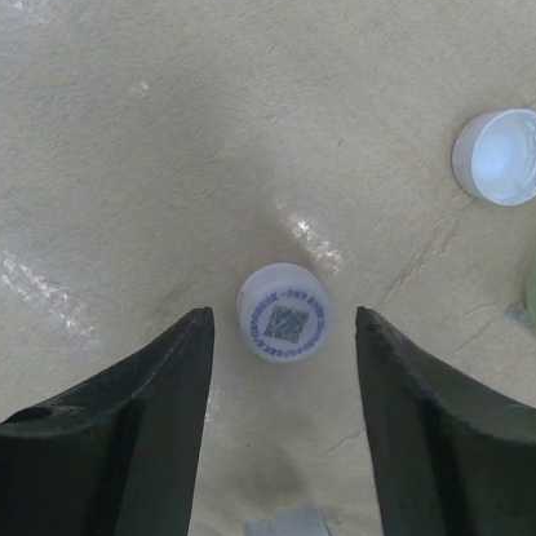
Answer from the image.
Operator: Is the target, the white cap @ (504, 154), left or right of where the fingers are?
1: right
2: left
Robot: 1
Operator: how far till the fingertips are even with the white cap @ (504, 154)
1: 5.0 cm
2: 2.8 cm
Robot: 1
